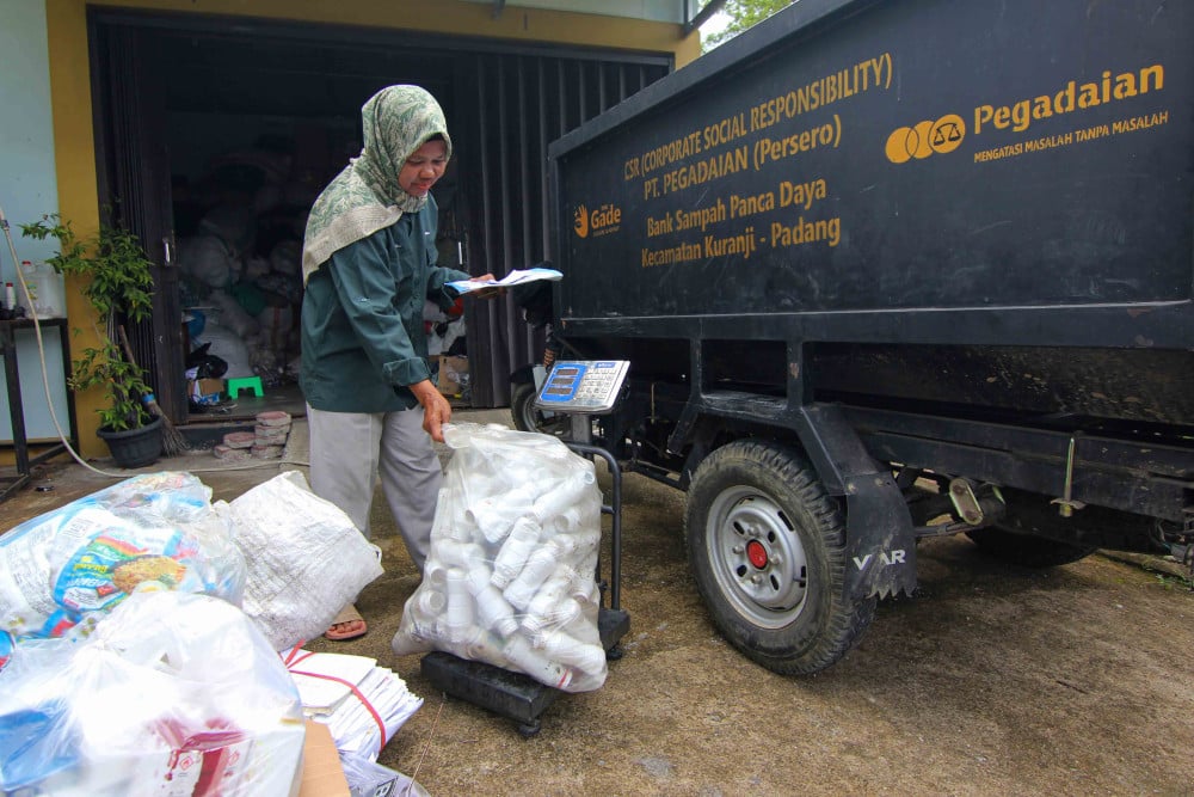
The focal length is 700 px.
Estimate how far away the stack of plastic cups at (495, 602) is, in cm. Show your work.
Edge pixels: (470, 570), (510, 635)
Actual span ~ 19.8 cm
Span in pixels = sqrt((510 - 470)**2 + (635 - 570)**2) = 76 px
Distance = focal length * actual span / span in pixels = 700 * 19.8 / 76 = 182.4 cm
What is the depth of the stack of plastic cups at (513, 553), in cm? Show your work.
Edge pixels: (535, 520), (495, 585)
Actual span ~ 19.9 cm
Span in pixels = sqrt((535 - 495)**2 + (585 - 520)**2) = 76 px
Distance = focal length * actual span / span in pixels = 700 * 19.9 / 76 = 183.3 cm
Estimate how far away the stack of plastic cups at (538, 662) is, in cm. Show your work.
Edge pixels: (505, 643), (563, 688)
Actual span ~ 19.1 cm
Span in pixels = sqrt((563 - 505)**2 + (688 - 643)**2) = 73 px
Distance = focal length * actual span / span in pixels = 700 * 19.1 / 73 = 183.2 cm
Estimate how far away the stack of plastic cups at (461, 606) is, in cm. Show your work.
Edge pixels: (457, 569), (463, 643)
Actual span ~ 19.8 cm
Span in pixels = sqrt((463 - 457)**2 + (643 - 569)**2) = 74 px
Distance = focal length * actual span / span in pixels = 700 * 19.8 / 74 = 187.3 cm
